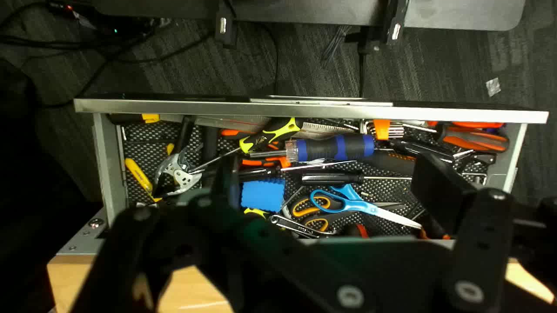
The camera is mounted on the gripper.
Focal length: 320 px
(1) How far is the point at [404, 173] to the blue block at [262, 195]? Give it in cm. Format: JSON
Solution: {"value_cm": 24.9}
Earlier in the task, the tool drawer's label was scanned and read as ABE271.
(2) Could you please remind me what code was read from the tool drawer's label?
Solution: The code read from the label was ABE271.
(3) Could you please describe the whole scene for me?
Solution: A metal-edged drawer is pulled out over a dark grey floor, holding a jumble of tools such as screwdrivers and scissors, along with a blue block. Black gripper parts cover much of the lower part of the view. Dark cables can be seen near the top left, and there is a light wooden surface at the bottom.
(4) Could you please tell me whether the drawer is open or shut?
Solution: It is open.
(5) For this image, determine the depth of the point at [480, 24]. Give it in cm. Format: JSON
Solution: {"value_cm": 50.1}
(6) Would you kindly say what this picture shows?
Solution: The picture shows a drawer filled with assorted hand tools, seen from above with dark gripper parts in the foreground.
